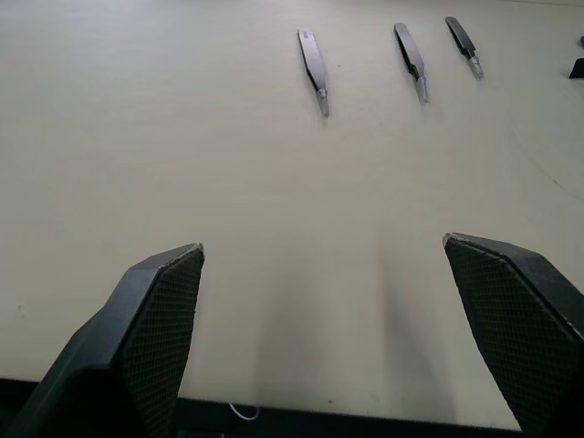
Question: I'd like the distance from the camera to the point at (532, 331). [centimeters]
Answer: About 6.4 cm.

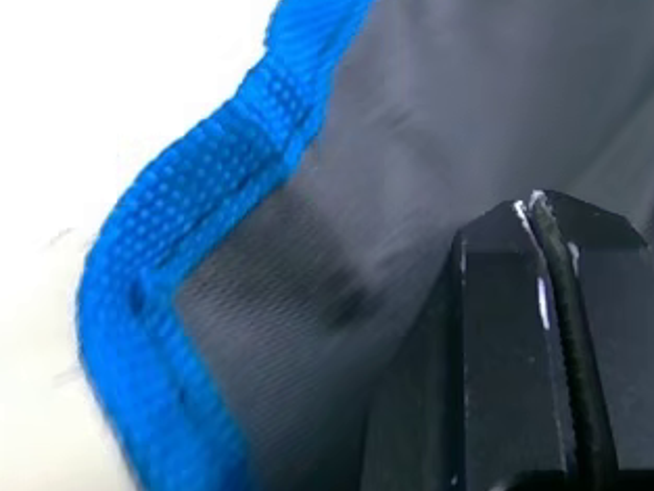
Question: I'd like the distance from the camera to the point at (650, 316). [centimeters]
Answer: About 6.5 cm.

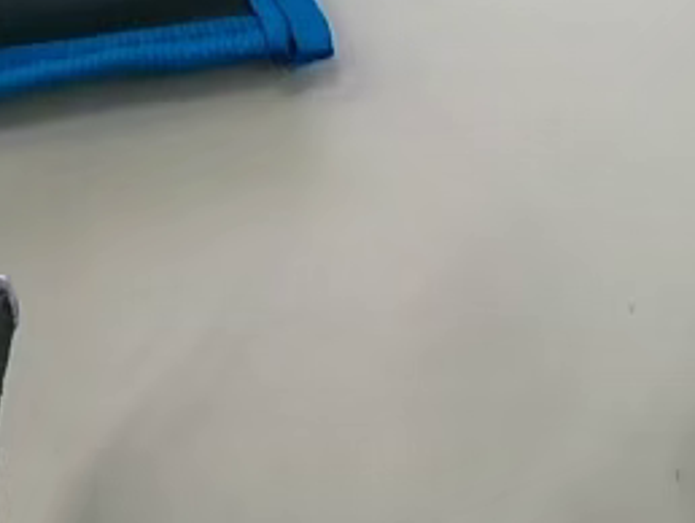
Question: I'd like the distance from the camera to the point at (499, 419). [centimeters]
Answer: About 12.9 cm.

